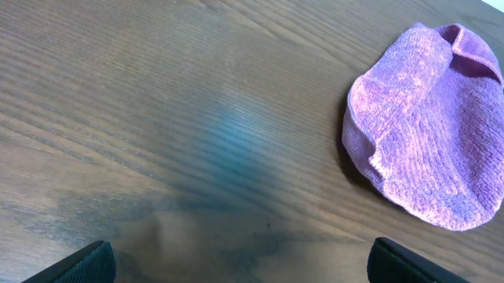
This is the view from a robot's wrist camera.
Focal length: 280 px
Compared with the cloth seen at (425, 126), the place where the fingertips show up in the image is lower.
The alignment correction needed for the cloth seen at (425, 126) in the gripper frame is 8 inches right and 1 inch down.
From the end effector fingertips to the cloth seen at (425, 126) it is 11 inches.
